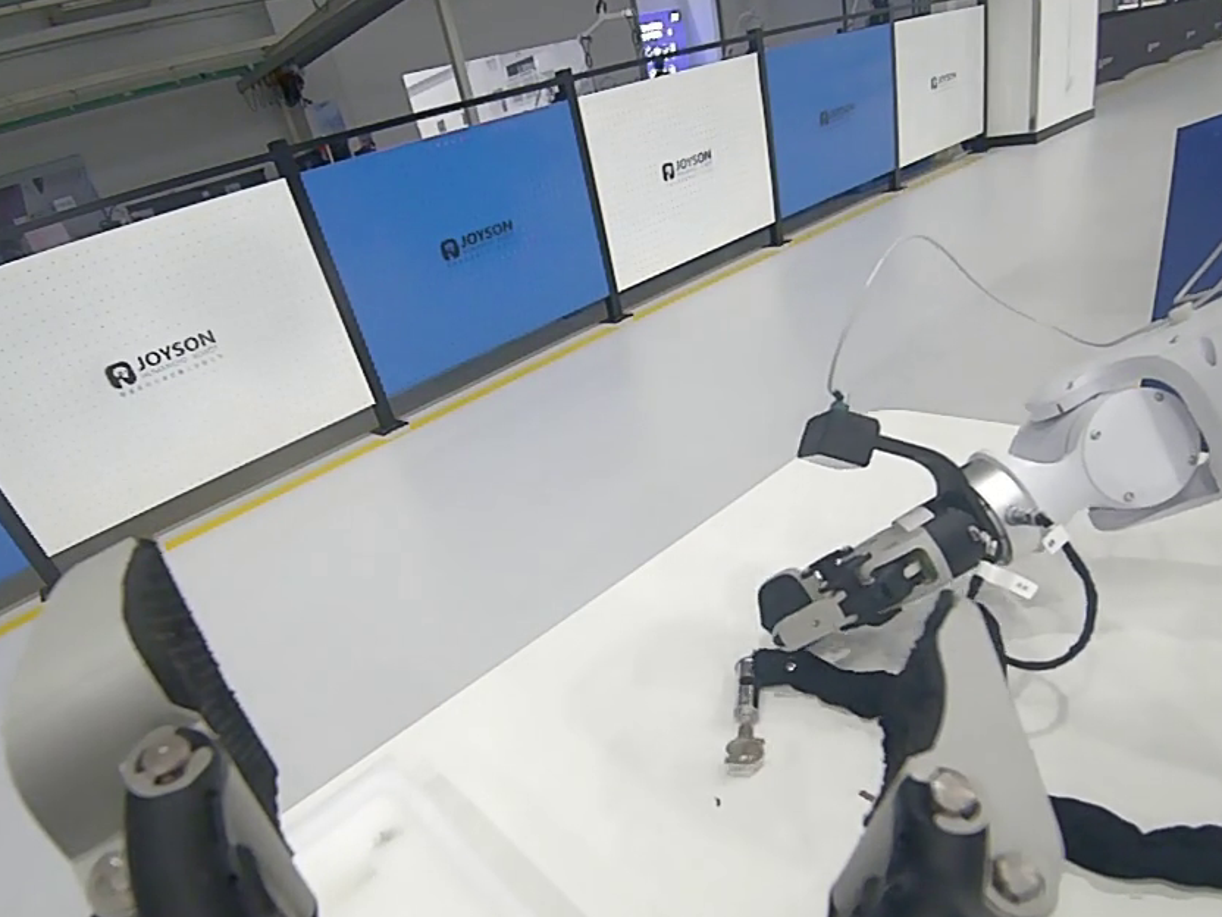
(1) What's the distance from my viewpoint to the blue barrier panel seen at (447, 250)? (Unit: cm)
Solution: Around 309.5 cm
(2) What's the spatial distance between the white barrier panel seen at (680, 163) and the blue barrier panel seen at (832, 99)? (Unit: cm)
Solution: Around 127.1 cm
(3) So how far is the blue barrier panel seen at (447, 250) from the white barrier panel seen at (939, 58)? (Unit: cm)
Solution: Around 389.0 cm
